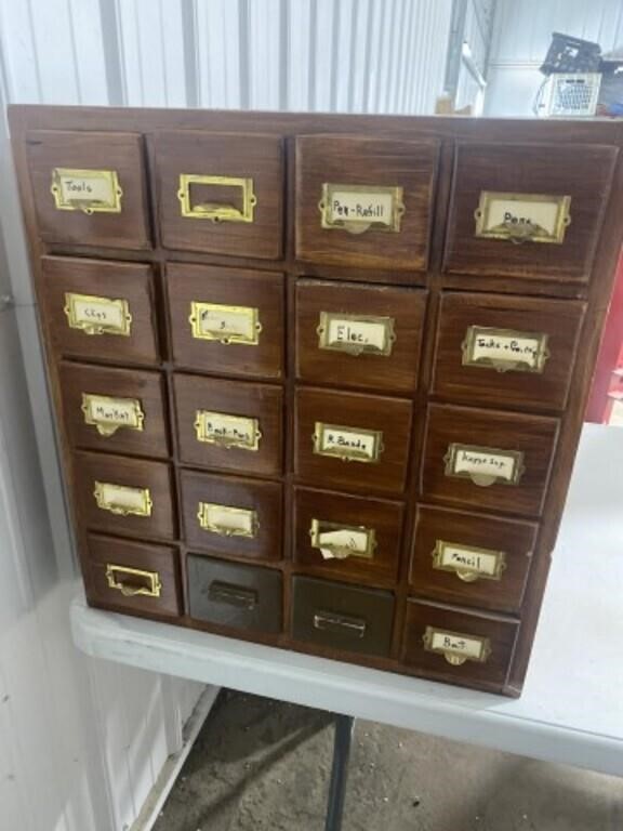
Q1. Which of the two, the cup drawer pull located at (133,581) or the wood drawer located at (524,185), is further from the camera?
A1. the cup drawer pull

Q2. Is the metal drawer label holder located at (522,216) more than 40 centimetres from where the picture was taken? Answer yes or no.
A2. yes

Q3. Quick one: depth of the brass drawer pull located at (216,207)?
A3. 83.5 centimetres

Q4. The surface at (257,357) is how far from the camera?
A4. 88.9 centimetres

Q5. How much distance separates the camera from the surface at (375,355)?
A5. 85.3 centimetres

